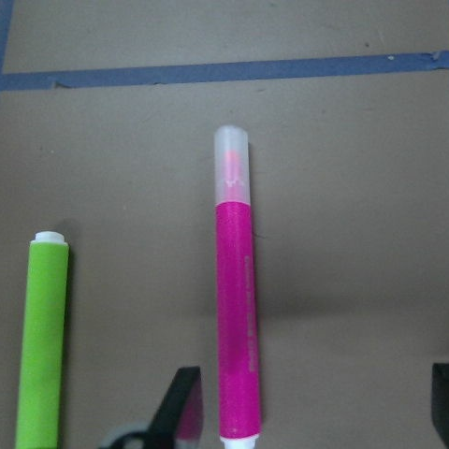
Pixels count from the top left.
1. fingers to the lime green pen how far
[centimetres] Reply in plain English.
Close to 11.4 cm.
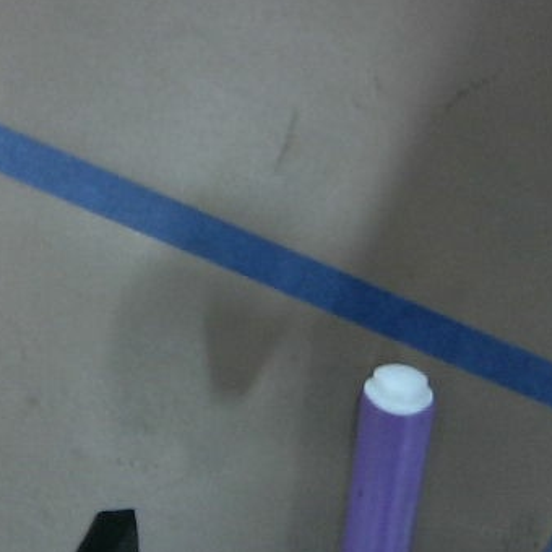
2. fingers to the slim purple pen how far
[centimetres] Reply in plain English.
Close to 1.3 cm.
